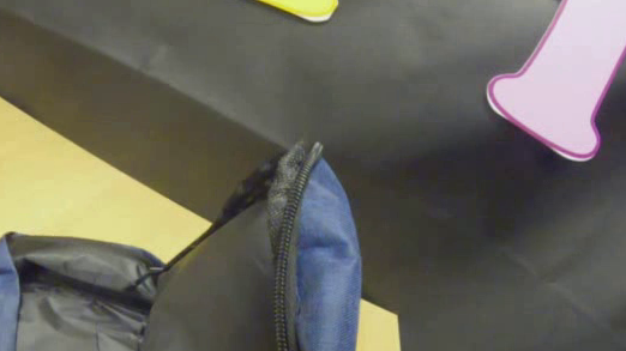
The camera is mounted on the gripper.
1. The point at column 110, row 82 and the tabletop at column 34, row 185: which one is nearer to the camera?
tabletop at column 34, row 185
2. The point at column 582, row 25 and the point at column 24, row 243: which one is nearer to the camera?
point at column 24, row 243
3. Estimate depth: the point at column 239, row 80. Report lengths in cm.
50.5
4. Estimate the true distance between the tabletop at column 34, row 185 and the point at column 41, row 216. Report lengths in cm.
8.1
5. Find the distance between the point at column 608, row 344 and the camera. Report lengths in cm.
43.8
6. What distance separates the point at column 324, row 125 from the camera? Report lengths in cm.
49.1
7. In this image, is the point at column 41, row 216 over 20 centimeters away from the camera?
Yes
